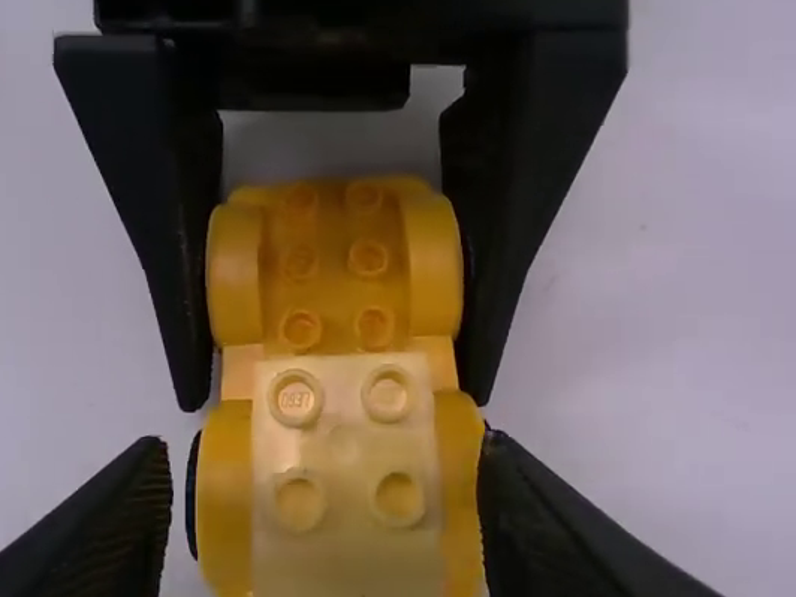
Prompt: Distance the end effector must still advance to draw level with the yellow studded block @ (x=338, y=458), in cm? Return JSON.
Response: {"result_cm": 1}

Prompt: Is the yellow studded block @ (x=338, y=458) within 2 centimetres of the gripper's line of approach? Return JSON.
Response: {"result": true}

